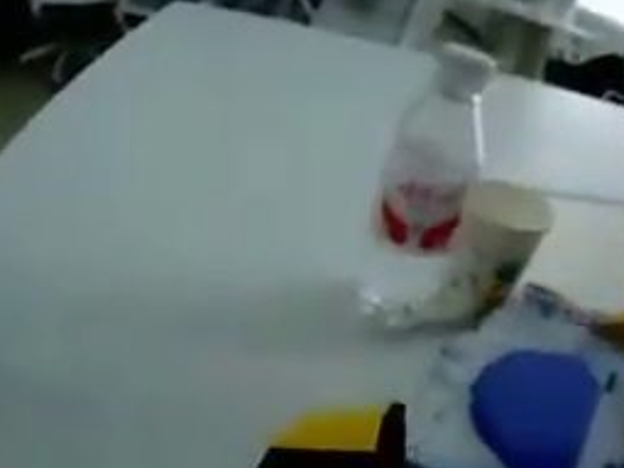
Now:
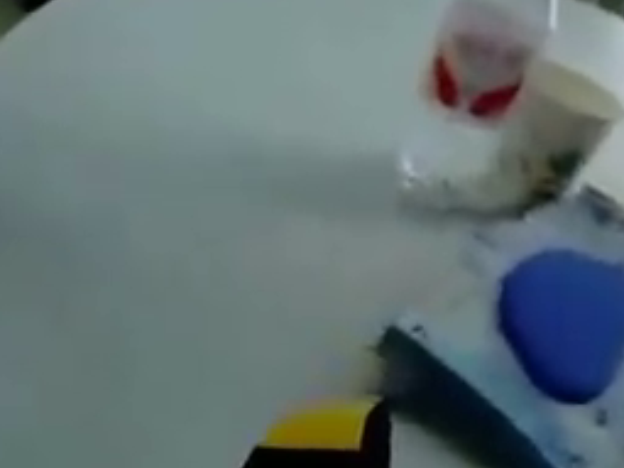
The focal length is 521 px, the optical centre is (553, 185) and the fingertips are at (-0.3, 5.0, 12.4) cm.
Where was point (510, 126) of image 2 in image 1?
[455, 251]
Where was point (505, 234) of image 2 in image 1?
[465, 345]
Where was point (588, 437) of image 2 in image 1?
out of view
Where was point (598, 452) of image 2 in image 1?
out of view
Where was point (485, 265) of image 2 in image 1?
[455, 377]
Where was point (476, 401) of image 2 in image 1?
out of view
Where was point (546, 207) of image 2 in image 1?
[497, 312]
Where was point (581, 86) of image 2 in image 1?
[513, 200]
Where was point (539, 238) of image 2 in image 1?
[494, 345]
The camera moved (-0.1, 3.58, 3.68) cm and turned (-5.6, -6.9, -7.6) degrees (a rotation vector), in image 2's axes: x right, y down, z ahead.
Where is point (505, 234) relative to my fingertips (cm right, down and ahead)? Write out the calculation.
Match in image 1: (465, 345)
Lens distortion: too large to triangulate
Depth by eye ≈ 28.2 cm
Right of the camera = (x − centre x) × depth / focal length = (505 − 553) × 28.2 / 521 = -2.6 cm
Down from the camera = (y − centre y) × depth / focal length = (234 − 185) × 28.2 / 521 = 2.7 cm
Offset = (right, down, depth) − fingertips = (-2.6, 2.7, 28.2) − (-0.3, 5.0, 12.4) = (-2.3, -2.3, 15.8) cm
Between the fingers? no
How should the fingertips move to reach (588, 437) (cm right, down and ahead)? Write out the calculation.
Match in image 1: out of view, so can't triangulate
Depth by eye ≈ 19.9 cm
Right of the camera ≈ 1.4 cm
Down from the camera ≈ 10.5 cm
Offset = (right, down, depth) − fingertips = (1.4, 10.5, 19.9) − (-0.3, 5.0, 12.4) = (1.7, 5.5, 7.5) cm
Between the fingers? no
